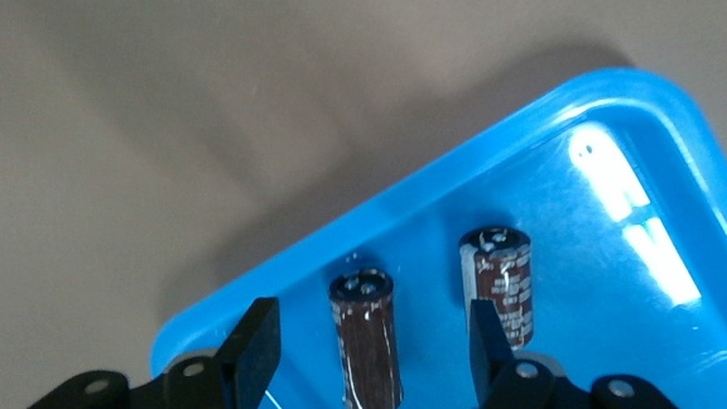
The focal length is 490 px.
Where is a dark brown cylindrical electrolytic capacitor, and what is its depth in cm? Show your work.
Location: (362, 296)
Edge pixels: (340, 346), (394, 342)
Apparent size = √((394 − 340)² + (346 − 342)²) = 54 px
Actual size ≈ 2.4 cm
Depth = focal length × actual size / apparent size = 490 × 2.4 / 54 = 21.8 cm
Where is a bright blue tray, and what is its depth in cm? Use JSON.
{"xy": [661, 285], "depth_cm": 22.1}
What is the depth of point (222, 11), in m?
0.208
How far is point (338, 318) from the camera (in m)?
0.209
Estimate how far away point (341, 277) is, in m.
0.224
